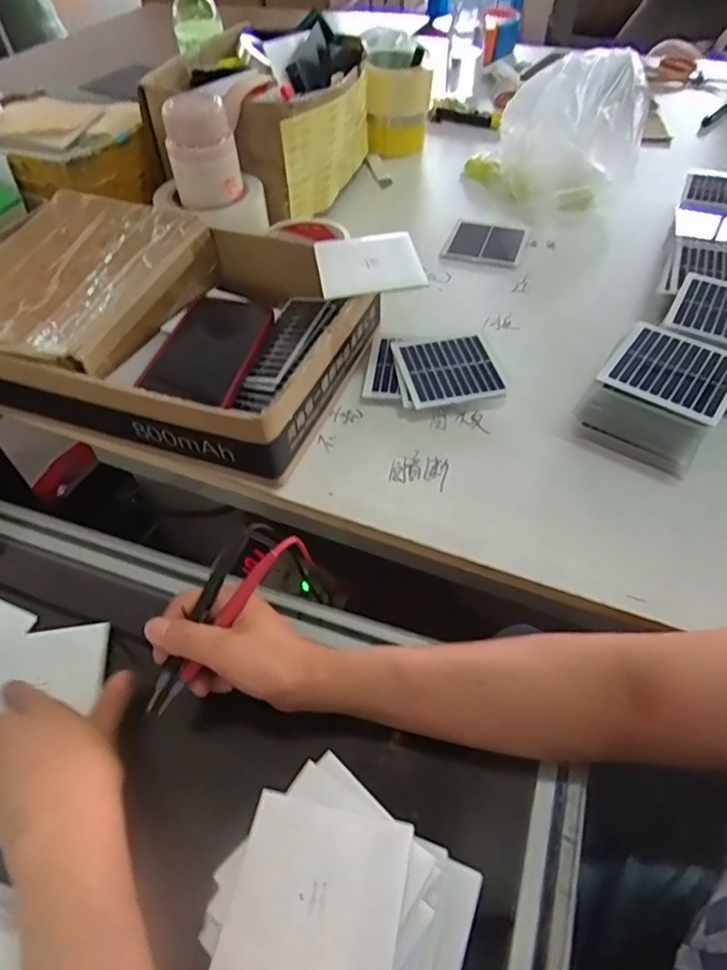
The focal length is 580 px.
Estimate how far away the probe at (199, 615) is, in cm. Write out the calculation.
Endpoints: (226, 548), (156, 715)
Actual span ~ 11.9 cm
Span in pixels = sqrt((226 - 156)**2 + (715 - 548)**2) = 181 px
Depth = focal length * actual span / span in pixels = 580 * 11.9 / 181 = 38.1 cm
